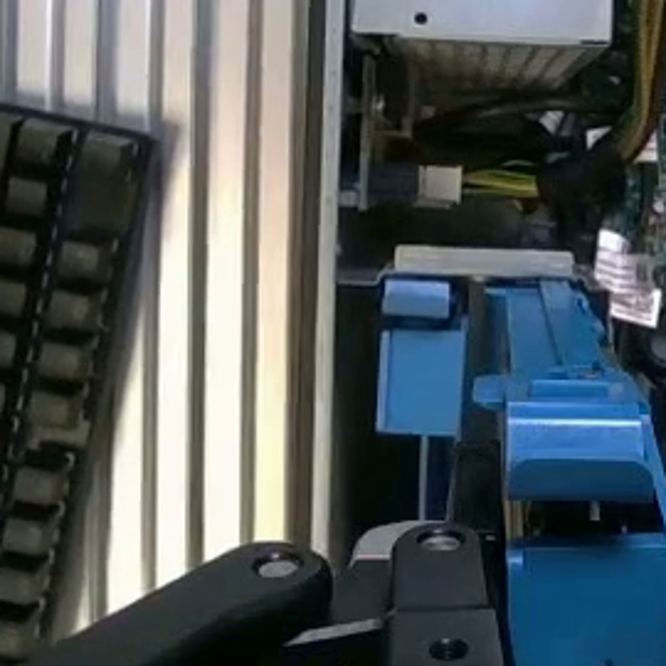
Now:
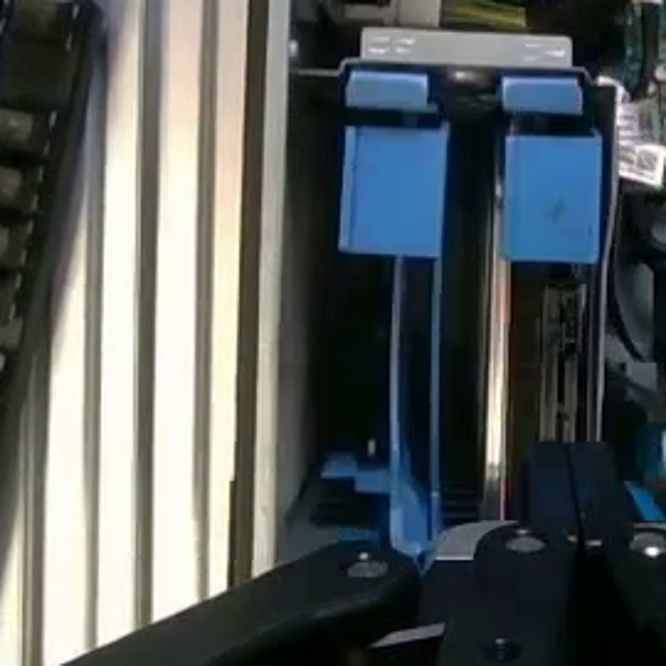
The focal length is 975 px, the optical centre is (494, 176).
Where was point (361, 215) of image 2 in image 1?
[393, 405]
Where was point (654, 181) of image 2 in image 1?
[651, 320]
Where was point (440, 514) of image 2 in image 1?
hidden
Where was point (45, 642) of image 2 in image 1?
out of view
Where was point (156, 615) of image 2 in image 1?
out of view
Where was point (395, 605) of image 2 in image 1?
on the gripper
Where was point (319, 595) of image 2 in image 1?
on the gripper
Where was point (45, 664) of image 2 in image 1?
out of view
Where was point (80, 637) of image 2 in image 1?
out of view
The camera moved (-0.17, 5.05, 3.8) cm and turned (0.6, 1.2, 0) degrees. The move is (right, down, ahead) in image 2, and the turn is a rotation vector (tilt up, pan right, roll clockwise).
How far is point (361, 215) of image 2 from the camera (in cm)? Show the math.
Match in image 1: (393, 405)
Lens distortion: small
With the camera's turn undone = (393, 405) rotated by (-0.6, -1.2, 0) degrees = (372, 416)
Disparity in y = 416 - 215 = 201 px
Pixels from centre = 416 - 176 = 240 px
Depth = (focal length · move down - pixels from centre · move ahead) / disparity = (975 · 5.05 - 240 · 3.8) / 201 = (4923.75 - 912) / 201 = 4011.75 / 201 = 20.0 cm
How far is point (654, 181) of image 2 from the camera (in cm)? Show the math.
Match in image 1: (651, 320)
Lens distortion: small
With the camera's turn undone = (651, 320) rotated by (-0.6, -1.2, 0) degrees = (630, 330)
Disparity in y = 330 - 181 = 149 px
Pixels from centre = 330 - 176 = 154 px
Depth = (focal length · move down - pixels from centre · move ahead) / disparity = (975 · 5.05 - 154 · 3.8) / 149 = (4923.75 - 585.2) / 149 = 4338.55 / 149 = 29.1 cm
